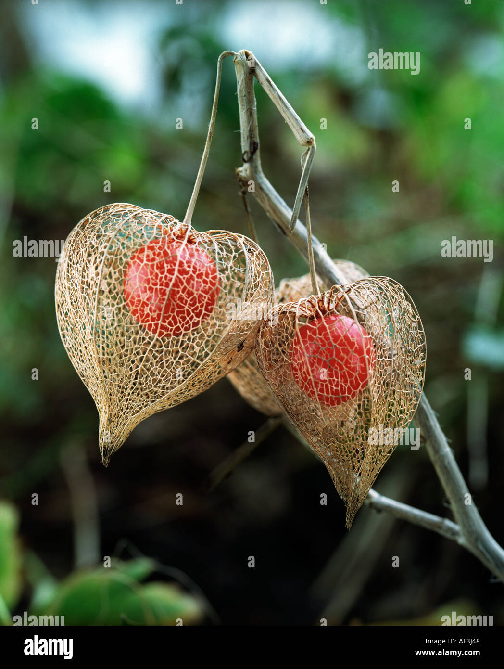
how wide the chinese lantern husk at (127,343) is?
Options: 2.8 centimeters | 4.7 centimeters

4.7 centimeters

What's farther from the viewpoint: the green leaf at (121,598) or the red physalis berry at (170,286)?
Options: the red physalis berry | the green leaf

the green leaf

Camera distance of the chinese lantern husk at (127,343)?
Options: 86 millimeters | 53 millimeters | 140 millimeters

140 millimeters

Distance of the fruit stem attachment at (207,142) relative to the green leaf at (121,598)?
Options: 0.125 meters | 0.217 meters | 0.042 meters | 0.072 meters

0.125 meters

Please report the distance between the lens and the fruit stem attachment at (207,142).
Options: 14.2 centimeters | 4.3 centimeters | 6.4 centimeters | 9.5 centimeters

14.2 centimeters

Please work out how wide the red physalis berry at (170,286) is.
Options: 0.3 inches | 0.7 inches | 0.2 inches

0.7 inches

